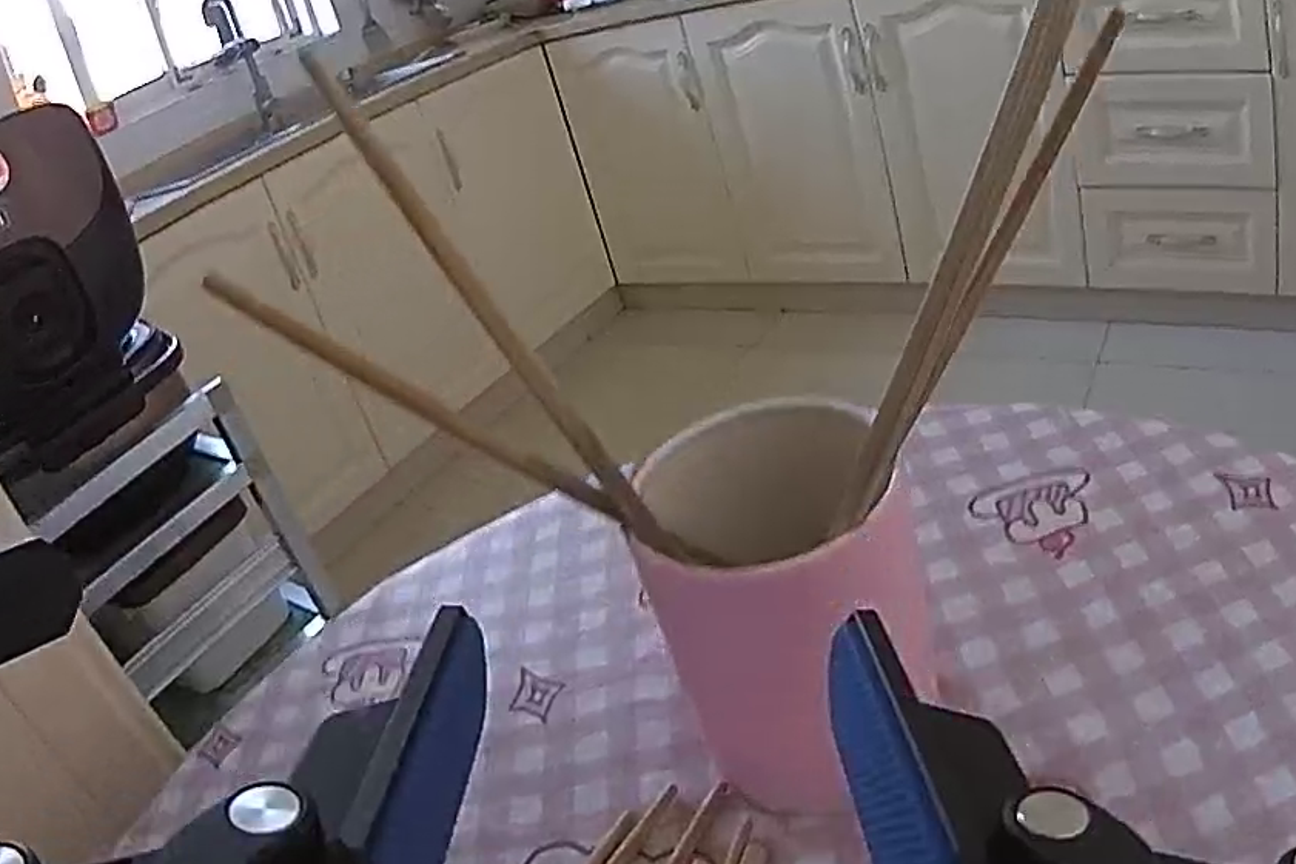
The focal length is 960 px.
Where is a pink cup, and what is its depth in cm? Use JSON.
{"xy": [746, 485], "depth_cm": 29.4}
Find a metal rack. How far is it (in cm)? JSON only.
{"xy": [284, 562], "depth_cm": 102.2}
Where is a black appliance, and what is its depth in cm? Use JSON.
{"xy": [10, 250], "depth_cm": 72.2}
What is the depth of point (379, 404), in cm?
189.0
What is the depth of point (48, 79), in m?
1.789
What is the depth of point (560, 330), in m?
2.335
